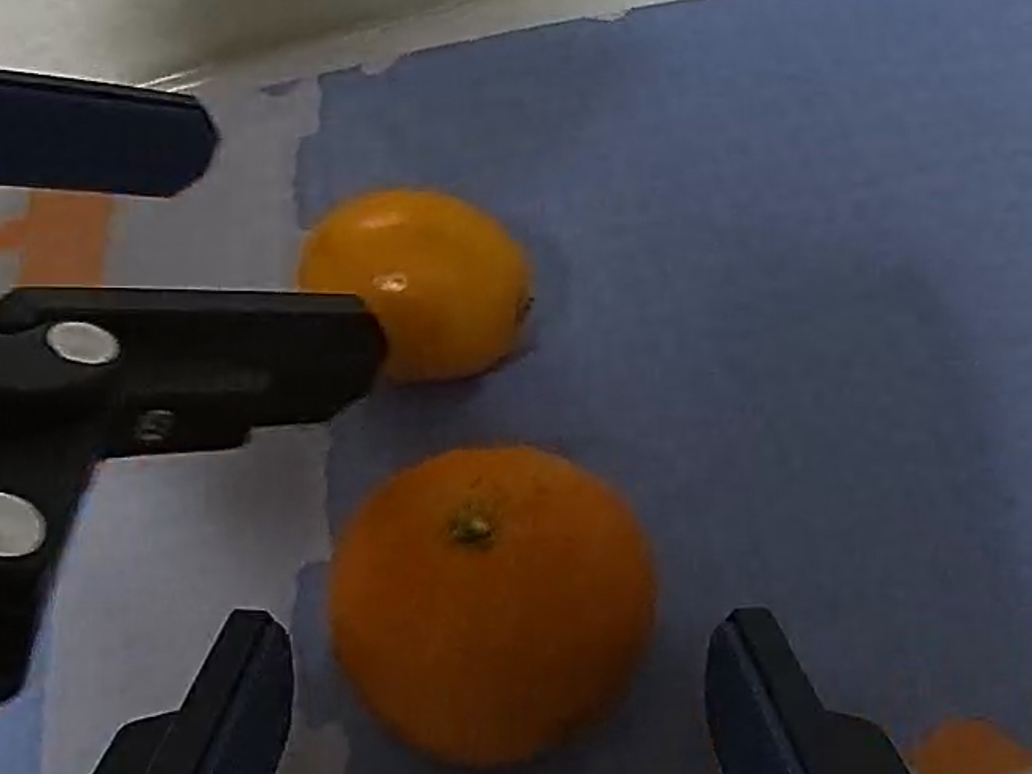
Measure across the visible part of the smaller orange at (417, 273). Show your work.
Actual span ≈ 3.6 cm
Endpoints: (345, 200), (503, 361)
Span in the image = √((503 - 345)² + (361 - 200)²) = 226 px
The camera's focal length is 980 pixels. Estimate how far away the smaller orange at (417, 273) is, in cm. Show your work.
Distance = focal length · actual span / span in the image = 980 · 3.6 / 226 = 15.6 cm
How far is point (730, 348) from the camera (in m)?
0.160
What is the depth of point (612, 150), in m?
0.194
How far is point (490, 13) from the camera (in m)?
0.231
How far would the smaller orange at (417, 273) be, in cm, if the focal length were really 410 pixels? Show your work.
Distance = focal length · actual span / span in the image = 410 · 3.6 / 226 = 6.5 cm
